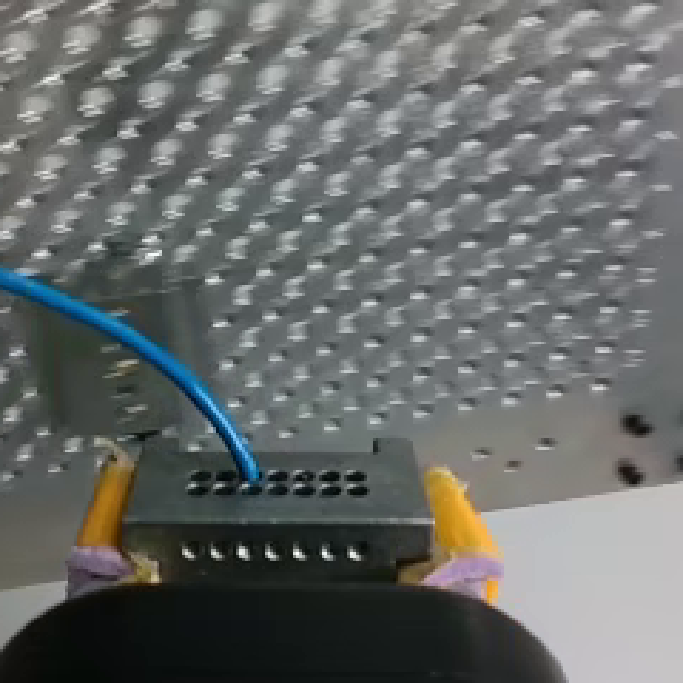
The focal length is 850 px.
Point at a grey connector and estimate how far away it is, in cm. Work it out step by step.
Location: (274, 502)
Edge pixels: (123, 510), (431, 510)
Size in pixels = 431 − 123 = 308 px
Real size ≈ 4.0 cm
Distance = focal length × real size ÷ size in pixels = 850 × 4.0 ÷ 308 = 11.0 cm
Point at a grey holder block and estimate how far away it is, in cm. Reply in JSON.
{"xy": [103, 365], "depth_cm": 20.4}
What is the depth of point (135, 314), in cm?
19.8
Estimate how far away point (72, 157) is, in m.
0.293
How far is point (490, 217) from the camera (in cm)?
32.5
